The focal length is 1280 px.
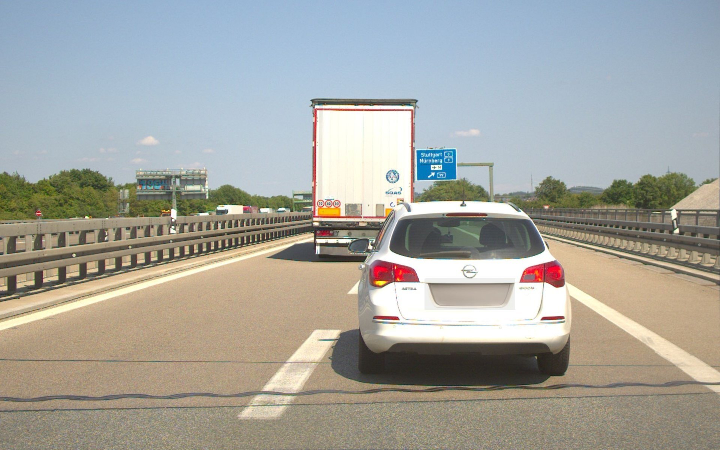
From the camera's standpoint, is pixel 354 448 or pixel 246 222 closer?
pixel 354 448

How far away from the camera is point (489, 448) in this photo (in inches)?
306

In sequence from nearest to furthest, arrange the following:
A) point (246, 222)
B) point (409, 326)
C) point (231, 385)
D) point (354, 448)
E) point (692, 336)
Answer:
point (354, 448) < point (409, 326) < point (231, 385) < point (692, 336) < point (246, 222)

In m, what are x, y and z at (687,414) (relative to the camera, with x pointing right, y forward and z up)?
(2.34, 9.11, -1.37)

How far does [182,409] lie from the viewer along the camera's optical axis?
9.17 metres

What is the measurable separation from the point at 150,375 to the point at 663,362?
472 centimetres

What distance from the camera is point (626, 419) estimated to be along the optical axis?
8896mm

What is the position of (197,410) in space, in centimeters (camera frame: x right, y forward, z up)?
(-115, 923, -135)

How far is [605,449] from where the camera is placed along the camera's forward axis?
7.83m

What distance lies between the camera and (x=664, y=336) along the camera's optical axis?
14.3m

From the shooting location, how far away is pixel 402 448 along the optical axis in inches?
309

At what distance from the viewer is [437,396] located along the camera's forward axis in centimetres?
957

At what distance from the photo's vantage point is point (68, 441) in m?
7.98

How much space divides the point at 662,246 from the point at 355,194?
8941 mm

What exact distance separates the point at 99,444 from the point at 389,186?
23762mm

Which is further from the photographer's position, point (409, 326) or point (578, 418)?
point (409, 326)

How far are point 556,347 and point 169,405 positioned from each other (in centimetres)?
285

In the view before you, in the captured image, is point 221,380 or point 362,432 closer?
point 362,432

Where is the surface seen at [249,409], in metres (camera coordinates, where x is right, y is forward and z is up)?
(-0.78, 9.30, -1.36)

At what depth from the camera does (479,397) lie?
9.77m

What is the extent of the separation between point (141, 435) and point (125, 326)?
23.0ft

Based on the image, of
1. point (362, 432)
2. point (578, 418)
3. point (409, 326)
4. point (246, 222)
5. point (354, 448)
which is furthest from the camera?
point (246, 222)

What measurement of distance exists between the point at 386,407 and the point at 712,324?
759 cm
